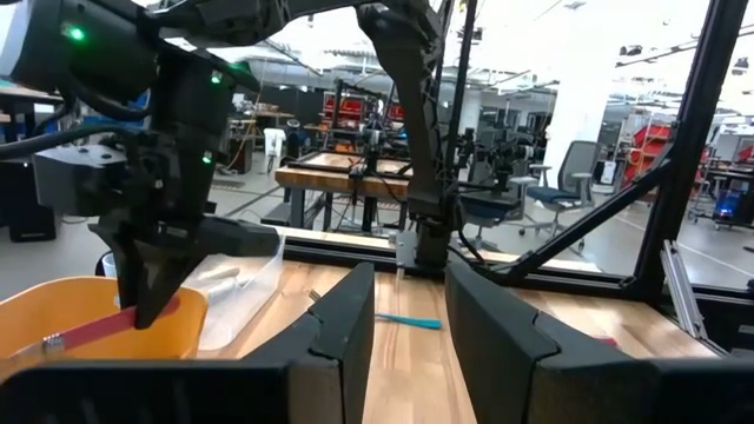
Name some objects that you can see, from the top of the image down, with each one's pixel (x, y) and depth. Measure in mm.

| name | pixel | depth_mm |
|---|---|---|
| wooden workbench | [286, 177] | 1637 |
| gray office chair | [573, 191] | 3844 |
| orange plastic bin | [38, 312] | 313 |
| blue-handled fork | [431, 324] | 486 |
| wooden workbench | [415, 376] | 387 |

